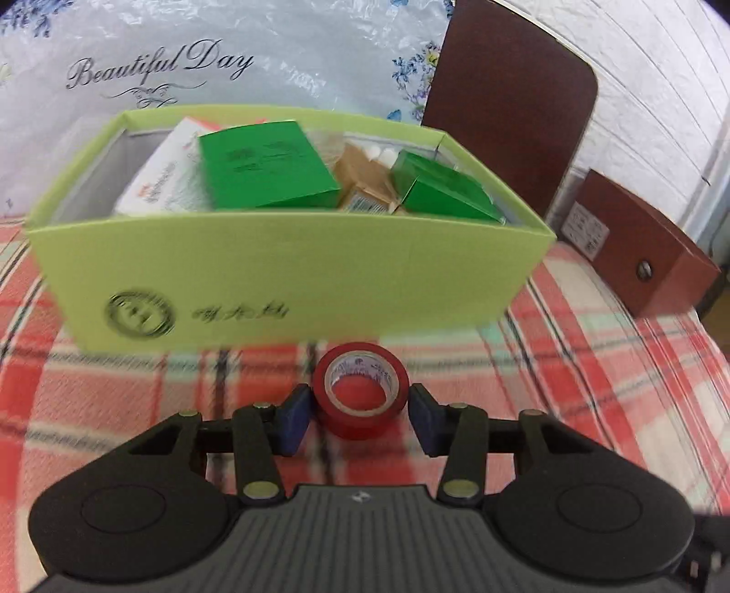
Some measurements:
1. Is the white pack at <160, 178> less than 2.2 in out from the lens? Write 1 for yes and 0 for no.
0
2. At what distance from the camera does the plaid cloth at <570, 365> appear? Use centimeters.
23.2 cm
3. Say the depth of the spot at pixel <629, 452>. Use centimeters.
18.3 cm
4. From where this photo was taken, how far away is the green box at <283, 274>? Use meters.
0.150 m
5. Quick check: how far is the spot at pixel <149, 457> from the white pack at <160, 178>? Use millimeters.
131 mm
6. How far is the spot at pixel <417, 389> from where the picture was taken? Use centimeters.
13.7 cm
